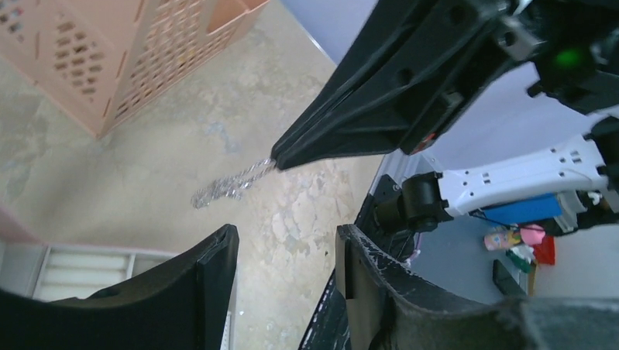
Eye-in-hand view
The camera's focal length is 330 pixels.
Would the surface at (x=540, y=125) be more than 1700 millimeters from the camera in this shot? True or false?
false
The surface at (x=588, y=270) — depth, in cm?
roughly 234.3 centimeters
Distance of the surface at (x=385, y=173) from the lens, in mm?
roughly 693 millimeters
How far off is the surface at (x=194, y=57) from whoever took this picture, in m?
roughly 0.454 meters
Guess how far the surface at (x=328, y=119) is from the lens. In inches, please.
roughly 6.8 inches
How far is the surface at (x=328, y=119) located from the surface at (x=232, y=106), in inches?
roughly 14.9 inches
